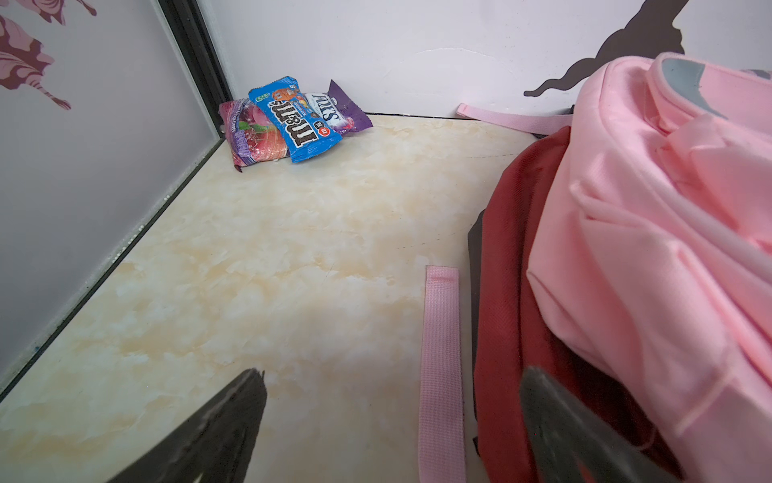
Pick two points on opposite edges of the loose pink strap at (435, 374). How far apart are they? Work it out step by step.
Actual span ≈ 2.6 cm
Edges: (420, 375), (461, 373)
Span in pixels = √((461 − 420)² + (375 − 373)²) = 41 px
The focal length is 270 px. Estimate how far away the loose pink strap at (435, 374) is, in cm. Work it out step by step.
Depth = focal length × actual span ÷ span in pixels = 270 × 2.6 ÷ 41 = 17.1 cm
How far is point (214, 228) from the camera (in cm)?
25.2
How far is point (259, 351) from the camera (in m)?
0.179
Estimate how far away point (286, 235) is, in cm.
24.6
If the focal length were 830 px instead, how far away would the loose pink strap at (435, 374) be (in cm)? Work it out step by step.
Depth = focal length × actual span ÷ span in pixels = 830 × 2.6 ÷ 41 = 52.6 cm
